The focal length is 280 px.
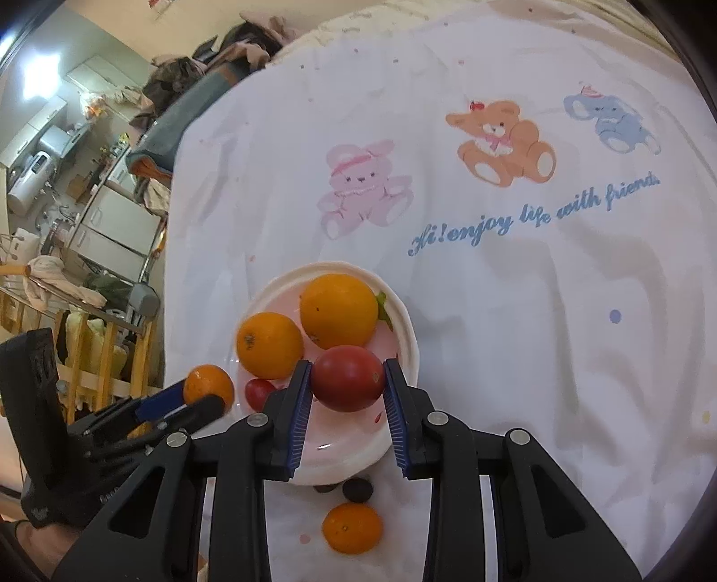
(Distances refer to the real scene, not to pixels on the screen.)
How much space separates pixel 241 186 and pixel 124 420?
381 millimetres

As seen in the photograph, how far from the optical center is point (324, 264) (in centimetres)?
25.2

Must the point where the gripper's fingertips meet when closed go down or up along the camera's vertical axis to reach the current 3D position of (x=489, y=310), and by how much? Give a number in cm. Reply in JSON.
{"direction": "up", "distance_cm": 2.8}

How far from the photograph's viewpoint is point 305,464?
7.71 inches

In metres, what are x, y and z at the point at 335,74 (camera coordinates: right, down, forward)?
(-0.024, -0.435, 0.405)

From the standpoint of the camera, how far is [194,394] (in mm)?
163

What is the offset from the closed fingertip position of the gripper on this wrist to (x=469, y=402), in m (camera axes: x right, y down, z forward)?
(0.081, 0.034, 0.036)

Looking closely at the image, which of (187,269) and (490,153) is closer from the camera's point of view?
(490,153)

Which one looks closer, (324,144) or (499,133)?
(499,133)

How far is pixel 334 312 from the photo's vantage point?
19.3cm

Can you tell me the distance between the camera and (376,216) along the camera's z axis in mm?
264

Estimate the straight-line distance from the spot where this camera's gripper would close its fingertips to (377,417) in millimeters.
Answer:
88

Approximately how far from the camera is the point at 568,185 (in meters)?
0.167

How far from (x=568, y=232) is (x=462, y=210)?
0.312ft

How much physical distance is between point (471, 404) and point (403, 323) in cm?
7.7

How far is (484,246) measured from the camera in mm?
195

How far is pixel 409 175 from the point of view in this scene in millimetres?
260

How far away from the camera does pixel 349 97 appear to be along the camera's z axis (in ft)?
1.188

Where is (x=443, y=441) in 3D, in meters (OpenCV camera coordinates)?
(0.028, 0.041, 0.069)

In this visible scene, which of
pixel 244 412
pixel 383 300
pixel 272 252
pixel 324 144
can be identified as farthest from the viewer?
pixel 324 144

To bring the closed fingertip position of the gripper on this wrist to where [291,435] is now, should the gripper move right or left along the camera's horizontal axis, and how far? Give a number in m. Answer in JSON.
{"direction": "left", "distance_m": 0.018}

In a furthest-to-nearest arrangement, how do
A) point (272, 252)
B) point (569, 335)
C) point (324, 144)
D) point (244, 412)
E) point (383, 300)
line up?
point (324, 144)
point (272, 252)
point (244, 412)
point (383, 300)
point (569, 335)

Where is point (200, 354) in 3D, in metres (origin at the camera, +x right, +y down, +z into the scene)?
(-0.182, 0.070, 0.301)

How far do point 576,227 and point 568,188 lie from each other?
0.133 ft

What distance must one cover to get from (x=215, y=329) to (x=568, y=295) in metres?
0.357

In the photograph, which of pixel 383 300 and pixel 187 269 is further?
pixel 187 269
